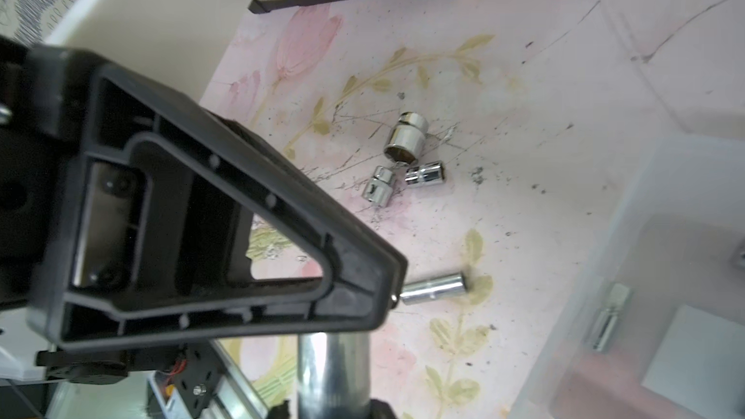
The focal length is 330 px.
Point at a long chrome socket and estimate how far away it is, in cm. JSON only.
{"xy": [331, 385], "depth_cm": 8.1}
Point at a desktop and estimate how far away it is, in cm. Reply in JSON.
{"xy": [562, 77], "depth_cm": 23.0}
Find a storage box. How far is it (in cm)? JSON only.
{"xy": [595, 302], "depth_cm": 19.3}
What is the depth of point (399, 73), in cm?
31.9
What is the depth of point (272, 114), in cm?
43.5
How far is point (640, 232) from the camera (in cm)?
18.7
